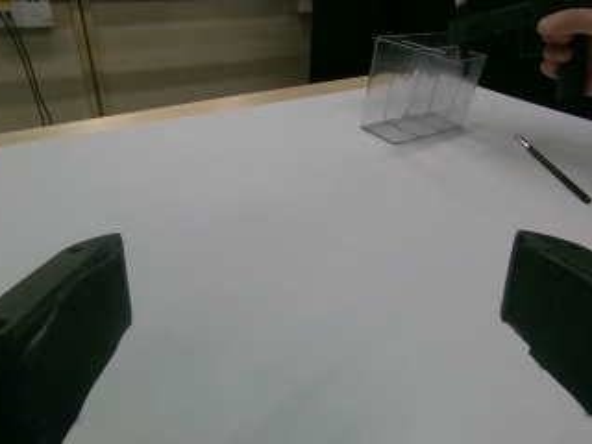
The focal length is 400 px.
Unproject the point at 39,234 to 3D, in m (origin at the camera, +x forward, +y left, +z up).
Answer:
(0.267, 0.177, -0.008)

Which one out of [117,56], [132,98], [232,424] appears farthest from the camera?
[132,98]

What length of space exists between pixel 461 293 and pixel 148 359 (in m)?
0.192

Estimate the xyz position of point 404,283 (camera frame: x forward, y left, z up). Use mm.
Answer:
(263, -70, -40)

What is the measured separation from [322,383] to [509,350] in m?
0.109

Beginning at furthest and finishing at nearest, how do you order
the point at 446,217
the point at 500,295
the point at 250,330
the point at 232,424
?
the point at 446,217 → the point at 500,295 → the point at 250,330 → the point at 232,424

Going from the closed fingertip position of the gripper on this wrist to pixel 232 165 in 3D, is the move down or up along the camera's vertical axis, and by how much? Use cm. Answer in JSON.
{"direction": "up", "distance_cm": 6.0}

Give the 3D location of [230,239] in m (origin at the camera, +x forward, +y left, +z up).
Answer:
(0.282, 0.047, -0.012)

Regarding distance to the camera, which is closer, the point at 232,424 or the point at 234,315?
the point at 232,424

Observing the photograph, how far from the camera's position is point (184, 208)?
309 millimetres

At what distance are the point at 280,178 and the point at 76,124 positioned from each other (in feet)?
0.933

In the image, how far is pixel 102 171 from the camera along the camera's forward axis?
13.48 inches

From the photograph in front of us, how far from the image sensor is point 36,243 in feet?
0.851

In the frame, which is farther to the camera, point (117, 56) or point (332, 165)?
point (117, 56)

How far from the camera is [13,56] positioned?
1154 mm

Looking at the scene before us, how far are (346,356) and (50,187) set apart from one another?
10.45 inches

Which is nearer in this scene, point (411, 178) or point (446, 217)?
point (446, 217)

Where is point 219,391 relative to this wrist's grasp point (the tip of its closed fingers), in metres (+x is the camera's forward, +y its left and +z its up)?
(0.074, 0.040, -0.073)

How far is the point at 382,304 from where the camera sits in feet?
0.806

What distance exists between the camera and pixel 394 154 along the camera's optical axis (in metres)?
0.425

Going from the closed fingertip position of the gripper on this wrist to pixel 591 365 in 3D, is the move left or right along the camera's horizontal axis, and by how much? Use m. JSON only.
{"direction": "right", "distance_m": 0.048}

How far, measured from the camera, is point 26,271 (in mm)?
238

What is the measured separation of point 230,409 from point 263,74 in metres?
1.791

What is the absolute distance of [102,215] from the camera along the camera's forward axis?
0.957 ft

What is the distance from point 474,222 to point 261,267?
181 millimetres

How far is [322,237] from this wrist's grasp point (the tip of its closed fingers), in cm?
18.2

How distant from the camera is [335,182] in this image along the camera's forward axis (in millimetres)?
364
